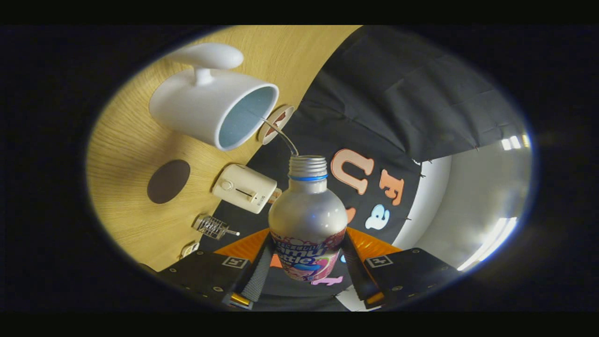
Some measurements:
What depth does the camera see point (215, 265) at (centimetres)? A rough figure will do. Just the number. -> 6
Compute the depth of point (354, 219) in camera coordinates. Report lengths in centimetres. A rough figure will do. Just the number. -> 85
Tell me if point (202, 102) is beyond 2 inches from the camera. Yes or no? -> Yes
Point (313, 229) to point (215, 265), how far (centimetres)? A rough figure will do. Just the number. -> 7
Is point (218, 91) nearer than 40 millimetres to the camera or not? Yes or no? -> No
